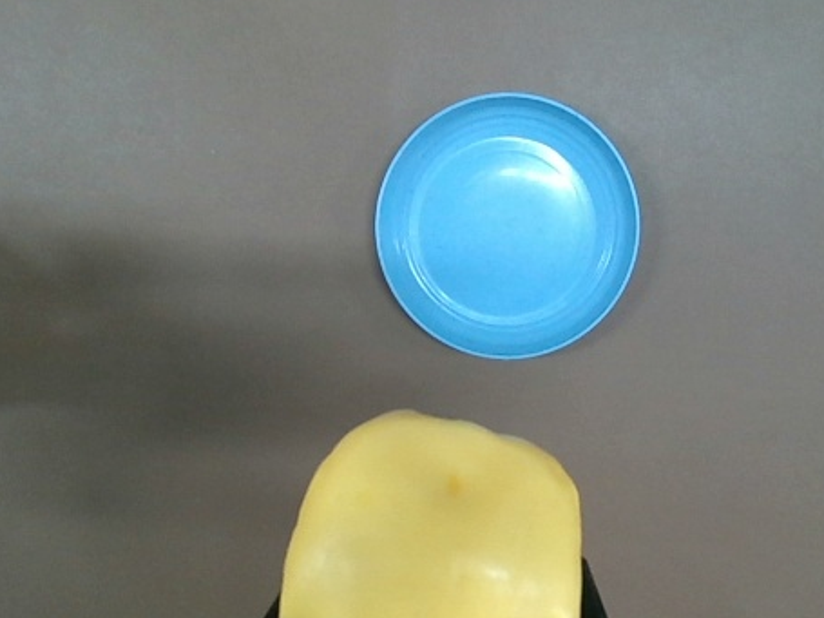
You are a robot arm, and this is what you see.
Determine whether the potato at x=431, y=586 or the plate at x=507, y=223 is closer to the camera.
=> the potato
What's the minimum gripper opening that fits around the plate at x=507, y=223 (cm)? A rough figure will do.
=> 20 centimeters
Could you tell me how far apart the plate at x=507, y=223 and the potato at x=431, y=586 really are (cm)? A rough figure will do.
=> 44 centimeters
